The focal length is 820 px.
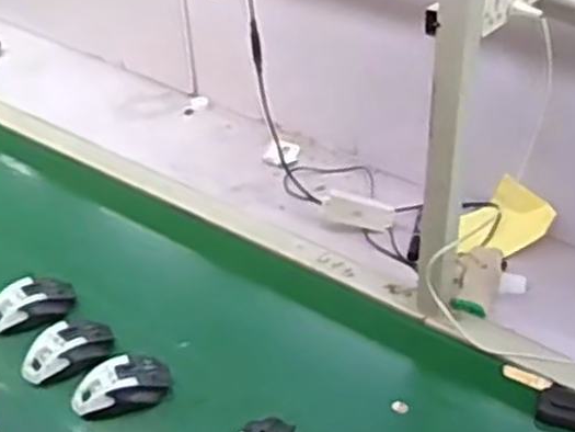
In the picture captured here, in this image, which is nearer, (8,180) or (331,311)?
(331,311)

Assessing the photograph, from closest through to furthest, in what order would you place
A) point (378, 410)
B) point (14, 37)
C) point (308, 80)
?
point (378, 410) < point (308, 80) < point (14, 37)

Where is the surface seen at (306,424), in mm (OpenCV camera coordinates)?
(25, 262, 1019)

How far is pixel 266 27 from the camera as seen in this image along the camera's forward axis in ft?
4.88

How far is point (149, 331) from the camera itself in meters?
1.16

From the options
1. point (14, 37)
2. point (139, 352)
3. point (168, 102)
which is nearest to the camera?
point (139, 352)

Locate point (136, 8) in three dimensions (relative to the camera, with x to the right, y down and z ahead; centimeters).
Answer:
(-27.9, -39.6, 169.4)

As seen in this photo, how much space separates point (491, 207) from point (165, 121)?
25.68 inches

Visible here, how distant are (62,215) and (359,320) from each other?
0.55m

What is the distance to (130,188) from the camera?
4.712 feet

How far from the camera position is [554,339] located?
1.11 metres

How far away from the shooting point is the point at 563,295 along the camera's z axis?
1.19m

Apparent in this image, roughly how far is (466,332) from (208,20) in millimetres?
808

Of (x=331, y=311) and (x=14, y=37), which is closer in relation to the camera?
(x=331, y=311)

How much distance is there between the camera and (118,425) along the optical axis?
1.04 meters

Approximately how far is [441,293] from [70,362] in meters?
0.50

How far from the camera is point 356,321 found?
1.12m

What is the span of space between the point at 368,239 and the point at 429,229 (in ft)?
0.83

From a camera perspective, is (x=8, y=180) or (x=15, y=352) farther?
(x=8, y=180)

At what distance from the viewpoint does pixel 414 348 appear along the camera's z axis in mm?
1086

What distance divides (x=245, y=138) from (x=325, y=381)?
618 mm

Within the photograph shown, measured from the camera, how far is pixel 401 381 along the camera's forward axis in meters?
1.04

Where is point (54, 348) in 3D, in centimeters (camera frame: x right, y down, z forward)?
(-28.9, 17.0, 109.8)
